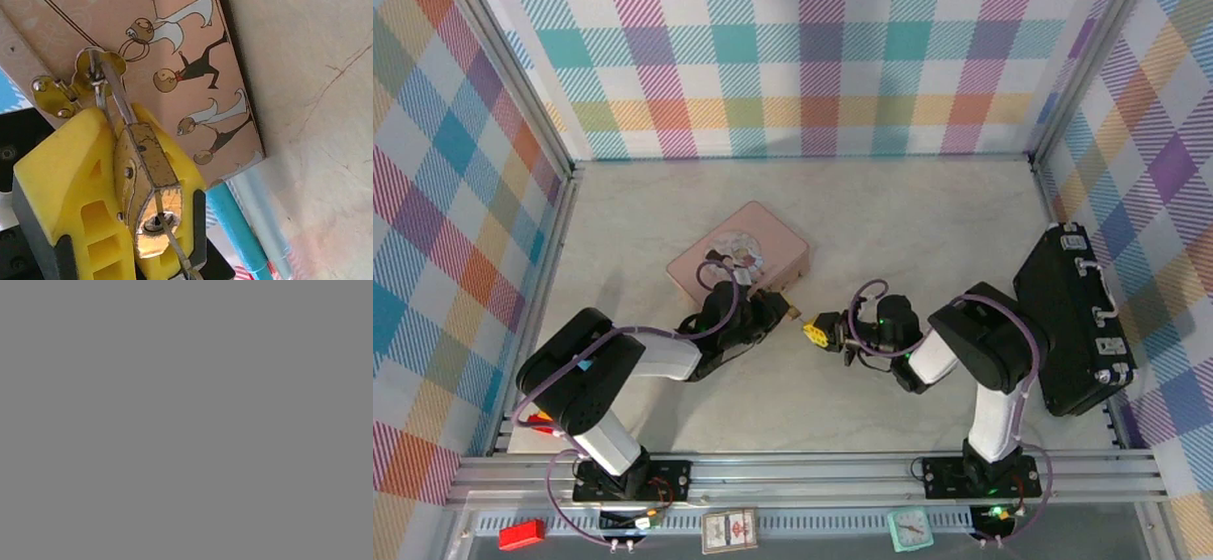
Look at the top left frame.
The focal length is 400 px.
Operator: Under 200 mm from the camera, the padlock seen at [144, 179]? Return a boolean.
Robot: True
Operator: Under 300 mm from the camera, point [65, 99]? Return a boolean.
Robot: True
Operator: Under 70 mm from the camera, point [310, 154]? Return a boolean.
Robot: False
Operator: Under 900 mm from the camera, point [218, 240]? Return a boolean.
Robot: True
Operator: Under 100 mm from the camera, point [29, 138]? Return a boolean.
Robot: False
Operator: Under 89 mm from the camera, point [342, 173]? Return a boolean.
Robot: False
